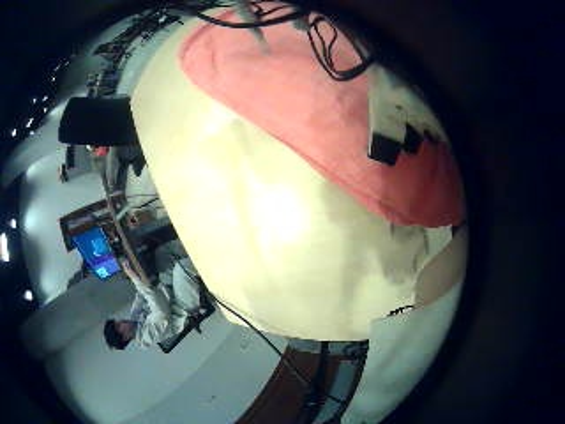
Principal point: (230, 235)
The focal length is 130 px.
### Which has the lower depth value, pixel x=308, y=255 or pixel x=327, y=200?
pixel x=327, y=200

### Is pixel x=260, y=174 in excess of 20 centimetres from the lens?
no

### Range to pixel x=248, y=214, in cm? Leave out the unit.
17

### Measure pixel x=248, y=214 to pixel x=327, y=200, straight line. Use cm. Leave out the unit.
9

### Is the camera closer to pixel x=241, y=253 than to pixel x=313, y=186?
no

